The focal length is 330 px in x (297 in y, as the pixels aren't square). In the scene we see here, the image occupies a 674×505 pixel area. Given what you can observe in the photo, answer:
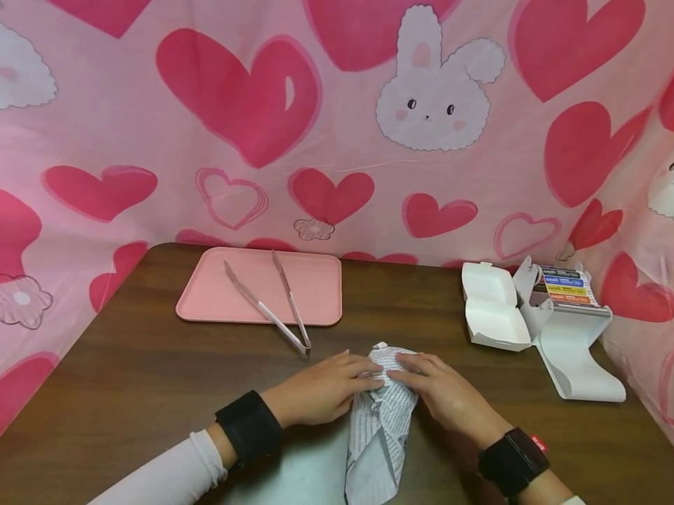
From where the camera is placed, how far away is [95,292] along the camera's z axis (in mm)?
621

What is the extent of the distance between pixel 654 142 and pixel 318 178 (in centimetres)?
62.5

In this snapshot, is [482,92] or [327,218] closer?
[482,92]

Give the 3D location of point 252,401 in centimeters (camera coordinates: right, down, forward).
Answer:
(-10.0, 19.8, 40.4)

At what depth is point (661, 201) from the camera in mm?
520

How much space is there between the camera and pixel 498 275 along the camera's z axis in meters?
0.79

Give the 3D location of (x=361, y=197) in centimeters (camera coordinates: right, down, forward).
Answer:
(4.8, -11.8, 63.4)

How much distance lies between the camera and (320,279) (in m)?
0.71

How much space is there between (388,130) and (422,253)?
0.35 m

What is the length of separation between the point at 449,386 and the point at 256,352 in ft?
1.07

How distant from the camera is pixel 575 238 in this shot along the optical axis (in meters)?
0.76

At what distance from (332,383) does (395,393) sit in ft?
0.38

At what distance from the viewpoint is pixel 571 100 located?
483 millimetres

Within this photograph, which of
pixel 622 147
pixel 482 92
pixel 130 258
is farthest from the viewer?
pixel 130 258

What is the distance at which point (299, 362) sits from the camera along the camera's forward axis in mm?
585

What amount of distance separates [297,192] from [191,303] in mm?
304

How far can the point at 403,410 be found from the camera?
485 millimetres

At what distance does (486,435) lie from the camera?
0.40m

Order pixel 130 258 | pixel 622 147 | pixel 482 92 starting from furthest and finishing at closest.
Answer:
pixel 130 258 > pixel 622 147 > pixel 482 92

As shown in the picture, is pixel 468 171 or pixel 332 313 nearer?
pixel 468 171

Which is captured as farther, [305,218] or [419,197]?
[305,218]

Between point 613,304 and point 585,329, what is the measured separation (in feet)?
0.32

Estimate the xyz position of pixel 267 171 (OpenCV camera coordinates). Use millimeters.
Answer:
(-124, -162, 603)
